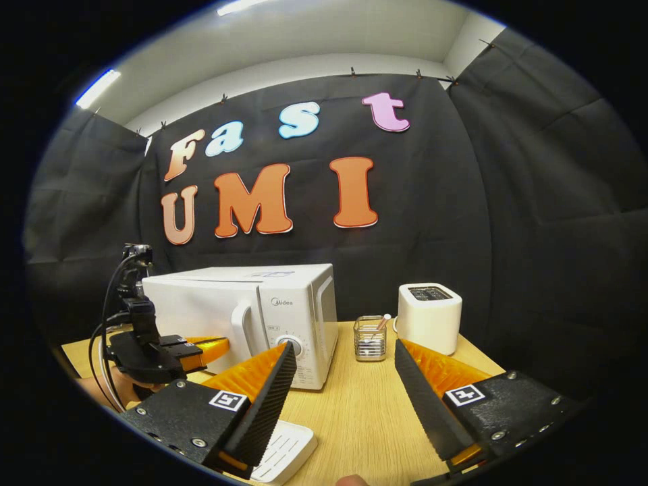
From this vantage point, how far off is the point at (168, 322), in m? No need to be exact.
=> About 0.35 m
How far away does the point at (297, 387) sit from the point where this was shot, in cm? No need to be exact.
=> About 31 cm
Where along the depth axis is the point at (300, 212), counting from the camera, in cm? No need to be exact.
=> About 77 cm
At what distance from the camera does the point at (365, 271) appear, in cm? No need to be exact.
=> About 73 cm
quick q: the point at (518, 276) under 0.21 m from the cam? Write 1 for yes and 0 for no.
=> 0
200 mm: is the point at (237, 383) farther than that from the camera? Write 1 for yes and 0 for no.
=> 0
